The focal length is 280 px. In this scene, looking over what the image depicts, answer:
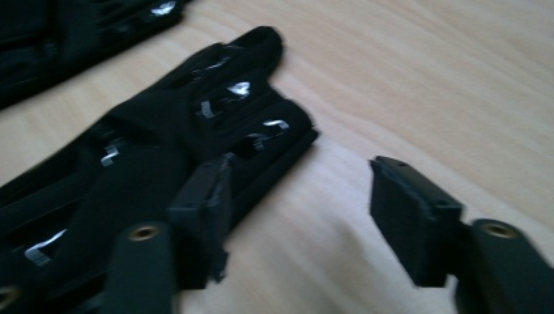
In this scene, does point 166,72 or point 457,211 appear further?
point 166,72

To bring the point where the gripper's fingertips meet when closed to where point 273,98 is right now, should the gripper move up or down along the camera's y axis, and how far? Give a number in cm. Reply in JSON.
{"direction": "up", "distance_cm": 3.9}

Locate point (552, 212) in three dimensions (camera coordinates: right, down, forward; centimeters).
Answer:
(12.2, 2.4, 12.4)

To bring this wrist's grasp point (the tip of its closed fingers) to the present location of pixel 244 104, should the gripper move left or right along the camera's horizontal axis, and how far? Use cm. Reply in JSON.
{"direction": "left", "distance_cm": 2.5}

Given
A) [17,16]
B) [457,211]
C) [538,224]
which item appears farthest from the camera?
[17,16]

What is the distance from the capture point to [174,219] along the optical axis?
0.067 meters

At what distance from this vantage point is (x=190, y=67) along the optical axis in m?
0.157

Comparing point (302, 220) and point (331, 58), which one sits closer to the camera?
point (302, 220)

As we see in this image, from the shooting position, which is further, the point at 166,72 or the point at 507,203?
the point at 166,72

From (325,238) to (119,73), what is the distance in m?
0.157

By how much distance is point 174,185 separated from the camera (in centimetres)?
10.5

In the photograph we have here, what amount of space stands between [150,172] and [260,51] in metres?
0.095

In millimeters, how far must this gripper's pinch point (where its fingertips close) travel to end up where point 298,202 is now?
22

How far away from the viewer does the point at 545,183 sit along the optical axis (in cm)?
13.1

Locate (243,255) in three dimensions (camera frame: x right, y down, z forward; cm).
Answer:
(-1.4, 4.1, 12.0)

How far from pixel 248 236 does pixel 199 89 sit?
0.079 metres

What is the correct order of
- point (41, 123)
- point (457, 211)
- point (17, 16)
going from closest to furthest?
point (457, 211), point (41, 123), point (17, 16)

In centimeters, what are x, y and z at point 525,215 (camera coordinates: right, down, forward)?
(11.0, 2.5, 12.4)

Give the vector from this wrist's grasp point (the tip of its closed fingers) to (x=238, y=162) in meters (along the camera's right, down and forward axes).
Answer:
(-0.026, -0.006, 0.015)

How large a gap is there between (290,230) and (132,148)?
0.076 meters

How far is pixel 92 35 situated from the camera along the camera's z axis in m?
0.178

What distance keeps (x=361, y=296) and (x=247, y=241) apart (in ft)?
0.166

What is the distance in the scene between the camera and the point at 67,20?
184mm

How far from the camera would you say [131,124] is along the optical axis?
121mm

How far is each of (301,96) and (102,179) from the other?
106 mm

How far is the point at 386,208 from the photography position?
0.086m

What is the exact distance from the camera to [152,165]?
0.358ft
